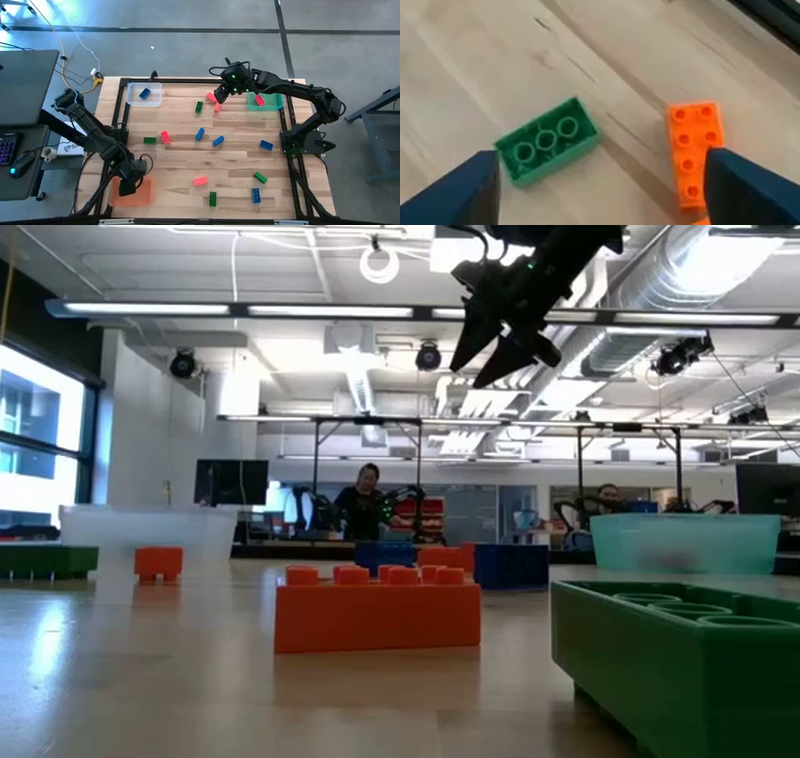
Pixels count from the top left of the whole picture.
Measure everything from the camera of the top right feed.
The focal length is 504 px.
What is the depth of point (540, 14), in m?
0.390
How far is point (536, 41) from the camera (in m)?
0.381
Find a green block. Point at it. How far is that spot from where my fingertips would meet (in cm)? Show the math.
Where the fingertips would meet: at (608, 168), depth ≈ 10.9 cm
Green block: at (546, 140), depth ≈ 33.3 cm
Ahead = object depth - fingertip depth = 33.3 - 10.9 = 22.4 cm
Right of the fingertips ≈ -1.9 cm
Down from the fingertips ≈ 2.0 cm
Distance = √(ahead² + right² + down²) = √(22.4² + (-1.9)² + 2.0²) = 22.6 cm
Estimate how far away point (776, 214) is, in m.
0.076
